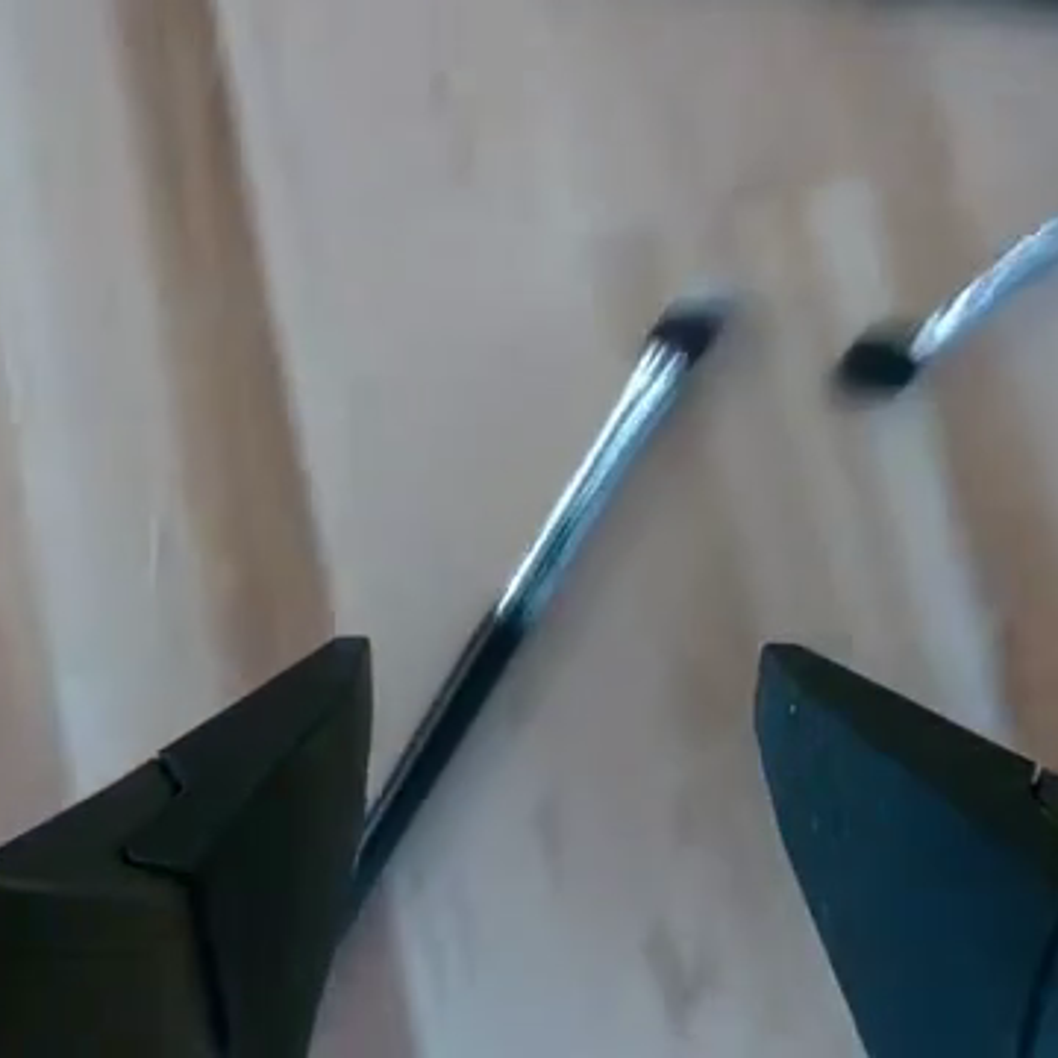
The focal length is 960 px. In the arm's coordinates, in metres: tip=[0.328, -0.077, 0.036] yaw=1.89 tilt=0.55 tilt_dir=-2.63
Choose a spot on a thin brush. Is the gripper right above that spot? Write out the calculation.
Thin brush: at (536, 574)
Going straight down, the gripper lands at: (576, 706)
Gap right in the picture: about -0.005 m
Gap up in the picture: about 0.019 m
Picture right, in the arm's axes = (cos(yaw), sin(yaw)) = (cos(1.89), sin(1.89)) = (-0.314, 0.949)
Picture up, in the arm's axes = (-sin(yaw), cos(yaw)) = (-0.949, -0.314)
Move = gap right * picture right + gap up * picture up = -0.005 * (-0.314, 0.949) + 0.019 * (-0.949, -0.314) = (-0.016, -0.011) m
New position = tip + move = (0.328, -0.077) + (-0.016, -0.011) = (0.312, -0.088) m
Distance to move = sqrt((-0.016)^2 + (-0.011)^2) = 0.019 m
Lined up (within 0.02 m)? 0.019 < 0.02, so yes
